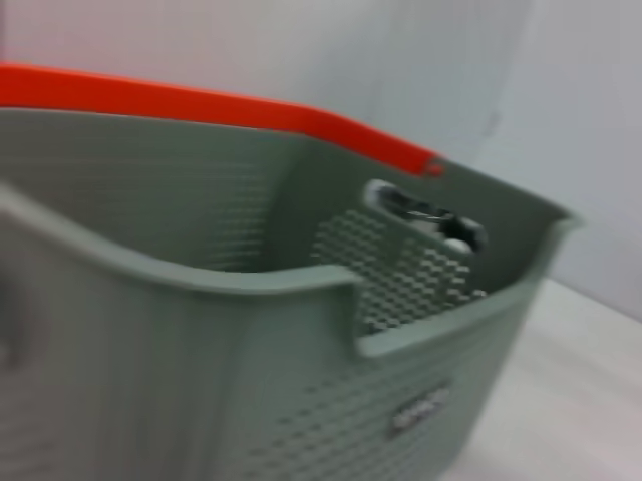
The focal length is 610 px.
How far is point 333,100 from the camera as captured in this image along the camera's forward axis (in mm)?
612

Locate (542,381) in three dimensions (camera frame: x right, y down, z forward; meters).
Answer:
(0.222, 0.134, 0.603)

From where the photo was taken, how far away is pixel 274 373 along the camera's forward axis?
19.8cm

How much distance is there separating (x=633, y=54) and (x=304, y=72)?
533 mm

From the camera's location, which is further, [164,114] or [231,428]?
[164,114]

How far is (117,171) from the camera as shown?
41.2cm

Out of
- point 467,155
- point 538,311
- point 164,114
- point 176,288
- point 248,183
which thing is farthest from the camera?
point 467,155

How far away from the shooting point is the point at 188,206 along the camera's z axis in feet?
1.53

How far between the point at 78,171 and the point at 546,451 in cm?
40.7

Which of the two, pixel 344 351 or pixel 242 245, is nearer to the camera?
pixel 344 351

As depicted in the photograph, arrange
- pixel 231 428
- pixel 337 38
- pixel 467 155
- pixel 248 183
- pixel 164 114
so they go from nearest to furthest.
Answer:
pixel 231 428 → pixel 164 114 → pixel 248 183 → pixel 337 38 → pixel 467 155

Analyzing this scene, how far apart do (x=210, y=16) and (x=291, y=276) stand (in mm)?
338

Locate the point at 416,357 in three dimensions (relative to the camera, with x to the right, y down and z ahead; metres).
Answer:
(0.046, 0.050, 0.273)

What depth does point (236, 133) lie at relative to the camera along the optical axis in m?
0.47

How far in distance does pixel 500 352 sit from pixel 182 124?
26.5cm

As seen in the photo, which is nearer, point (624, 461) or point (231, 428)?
point (231, 428)

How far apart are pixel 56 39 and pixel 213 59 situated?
0.13m

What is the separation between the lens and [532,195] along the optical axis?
0.43 m

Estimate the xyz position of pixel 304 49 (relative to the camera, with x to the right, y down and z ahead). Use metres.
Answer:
(-0.009, -0.175, 0.549)

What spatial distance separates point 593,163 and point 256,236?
0.58 m

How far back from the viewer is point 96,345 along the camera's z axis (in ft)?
0.59

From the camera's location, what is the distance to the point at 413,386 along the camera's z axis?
11.23 inches

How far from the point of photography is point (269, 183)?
519 mm
